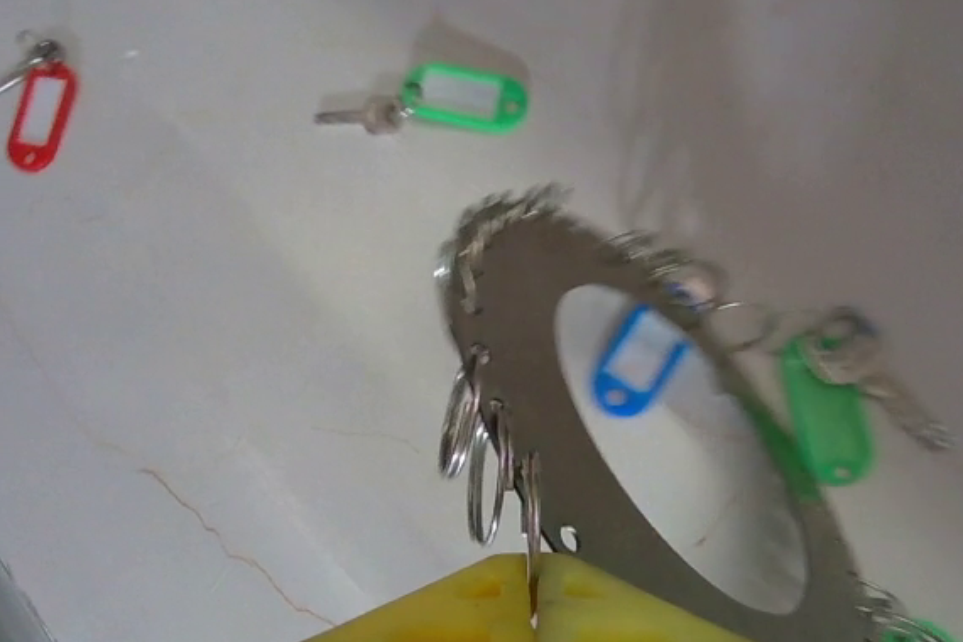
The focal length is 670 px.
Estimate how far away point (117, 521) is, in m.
0.241
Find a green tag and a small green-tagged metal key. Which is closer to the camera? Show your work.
Green tag: pixel (443, 93), depth ≈ 25.0 cm
Small green-tagged metal key: pixel (828, 419), depth ≈ 20.8 cm
Compare the depths: 20.8 < 25.0
Answer: small green-tagged metal key
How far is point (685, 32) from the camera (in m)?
0.241
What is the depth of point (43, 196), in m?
0.274
